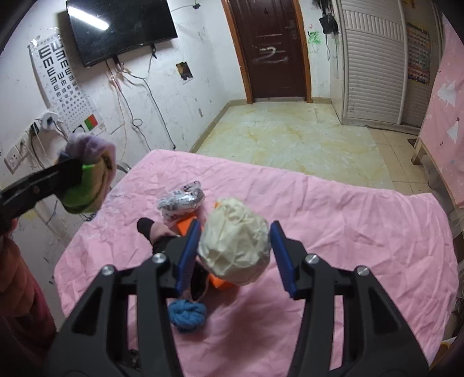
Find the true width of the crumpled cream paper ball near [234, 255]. Approximately 4.6 cm.
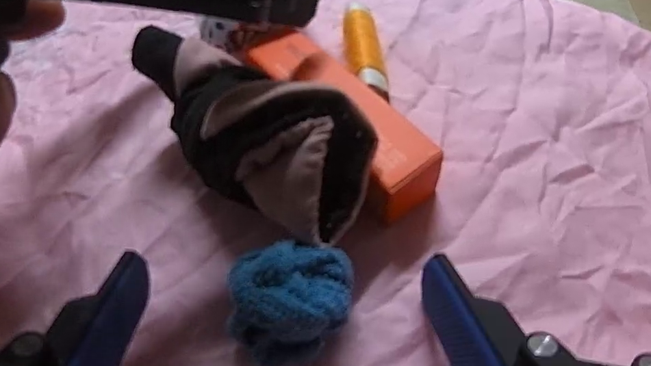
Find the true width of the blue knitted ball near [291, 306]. Approximately 3.2 cm.
